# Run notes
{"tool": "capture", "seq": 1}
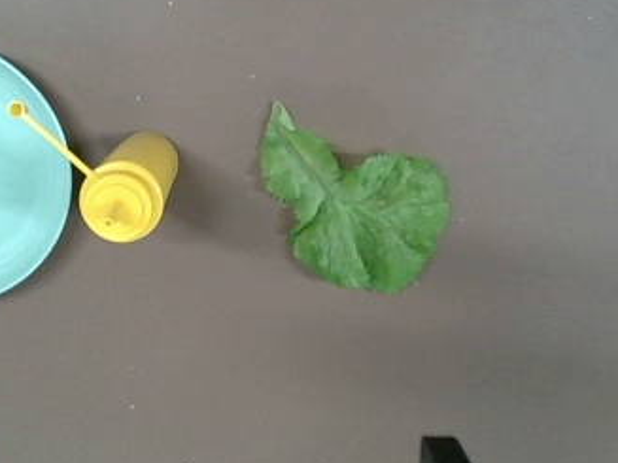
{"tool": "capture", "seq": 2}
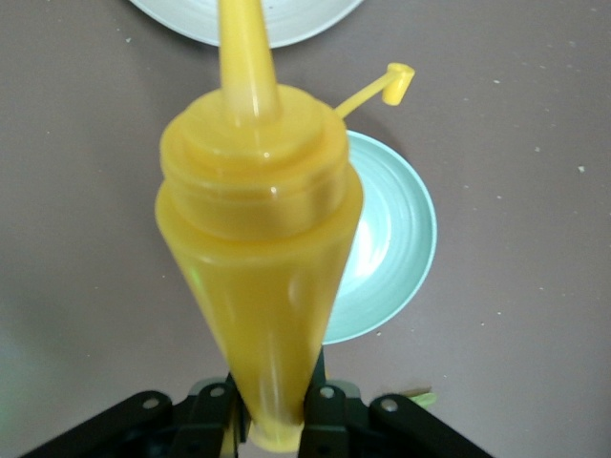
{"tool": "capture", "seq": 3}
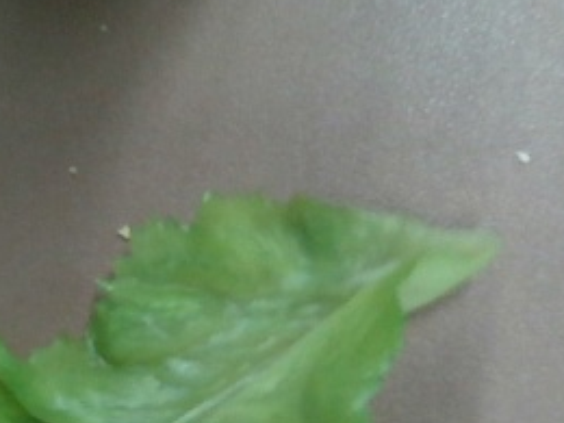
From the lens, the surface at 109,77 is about eighteen centimetres away.
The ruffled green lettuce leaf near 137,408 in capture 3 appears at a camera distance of fifteen centimetres.
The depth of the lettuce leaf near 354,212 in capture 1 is fifty-six centimetres.
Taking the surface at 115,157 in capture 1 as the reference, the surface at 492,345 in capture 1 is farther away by eighteen centimetres.
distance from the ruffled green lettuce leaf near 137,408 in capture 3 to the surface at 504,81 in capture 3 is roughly ten centimetres
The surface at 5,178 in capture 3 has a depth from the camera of seventeen centimetres.
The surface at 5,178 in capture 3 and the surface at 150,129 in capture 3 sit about three centimetres from each other.
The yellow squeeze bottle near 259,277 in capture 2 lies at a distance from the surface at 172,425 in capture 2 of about seven centimetres.
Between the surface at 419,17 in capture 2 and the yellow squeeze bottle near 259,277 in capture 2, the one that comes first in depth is the yellow squeeze bottle near 259,277 in capture 2.
